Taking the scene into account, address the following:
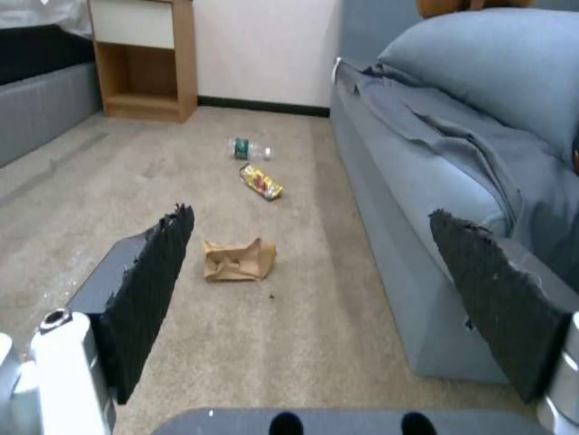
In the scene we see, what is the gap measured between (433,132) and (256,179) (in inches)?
25.90

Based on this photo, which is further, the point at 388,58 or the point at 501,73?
the point at 388,58

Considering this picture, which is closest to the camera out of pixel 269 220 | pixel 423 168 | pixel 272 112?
pixel 423 168

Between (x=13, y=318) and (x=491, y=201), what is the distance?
83.9cm

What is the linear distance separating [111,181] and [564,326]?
1.167 metres

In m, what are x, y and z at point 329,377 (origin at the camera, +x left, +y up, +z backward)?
(-0.072, -0.221, -0.541)

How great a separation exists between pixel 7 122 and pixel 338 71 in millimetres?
1280

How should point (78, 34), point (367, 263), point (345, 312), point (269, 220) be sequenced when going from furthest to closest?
point (78, 34)
point (269, 220)
point (367, 263)
point (345, 312)

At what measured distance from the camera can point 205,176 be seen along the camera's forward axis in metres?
1.098

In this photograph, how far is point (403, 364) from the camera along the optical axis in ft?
1.884

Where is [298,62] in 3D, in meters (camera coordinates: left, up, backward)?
(-0.052, 0.691, -1.727)

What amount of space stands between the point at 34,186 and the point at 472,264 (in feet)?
4.002

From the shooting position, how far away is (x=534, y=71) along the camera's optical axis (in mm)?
620

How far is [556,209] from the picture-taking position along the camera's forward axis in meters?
0.375

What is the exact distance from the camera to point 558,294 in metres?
0.075

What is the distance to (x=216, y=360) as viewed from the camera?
21.48 inches

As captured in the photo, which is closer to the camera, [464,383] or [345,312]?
[464,383]

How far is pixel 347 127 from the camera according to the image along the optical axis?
117.5 cm

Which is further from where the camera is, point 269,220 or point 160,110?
point 160,110

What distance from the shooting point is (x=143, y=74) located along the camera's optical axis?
164.8 centimetres

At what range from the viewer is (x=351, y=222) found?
949 millimetres

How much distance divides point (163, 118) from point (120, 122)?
0.203 metres

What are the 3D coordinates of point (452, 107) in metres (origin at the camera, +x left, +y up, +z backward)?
(-0.414, 0.213, -0.743)
